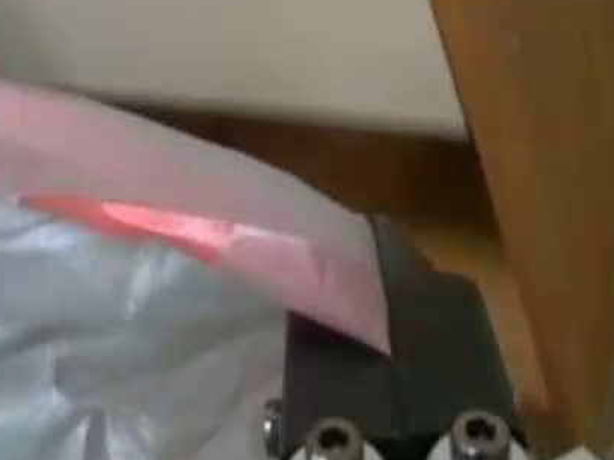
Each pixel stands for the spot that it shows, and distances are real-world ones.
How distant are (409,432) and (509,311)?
0.43 metres

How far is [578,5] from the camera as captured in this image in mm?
420

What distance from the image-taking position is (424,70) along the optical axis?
315 millimetres

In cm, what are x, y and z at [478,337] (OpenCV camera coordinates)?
(2.9, 1.3, 12.2)

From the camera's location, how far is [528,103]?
0.36m

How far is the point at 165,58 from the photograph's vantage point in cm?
39.6

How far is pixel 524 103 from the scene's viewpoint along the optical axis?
0.36 m

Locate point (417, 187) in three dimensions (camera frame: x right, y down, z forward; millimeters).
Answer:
(89, -26, 594)

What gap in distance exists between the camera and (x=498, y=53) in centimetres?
32.5

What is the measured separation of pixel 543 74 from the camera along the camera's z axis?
0.38 m

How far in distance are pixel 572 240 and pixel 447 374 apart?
358 millimetres

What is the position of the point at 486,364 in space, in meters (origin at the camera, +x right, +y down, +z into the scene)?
(0.028, 0.016, 0.116)

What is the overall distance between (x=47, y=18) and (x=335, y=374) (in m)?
0.36

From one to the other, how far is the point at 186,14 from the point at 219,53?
0.074ft

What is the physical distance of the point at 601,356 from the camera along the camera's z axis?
0.52 metres

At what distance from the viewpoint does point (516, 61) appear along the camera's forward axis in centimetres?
34.6
